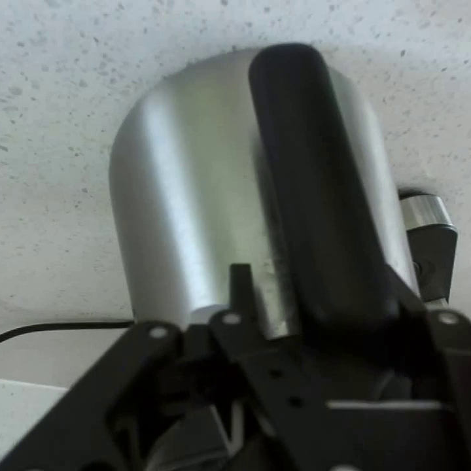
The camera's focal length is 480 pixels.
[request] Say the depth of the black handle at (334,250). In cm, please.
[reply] 14.9
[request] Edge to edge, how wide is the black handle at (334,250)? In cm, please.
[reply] 3.0
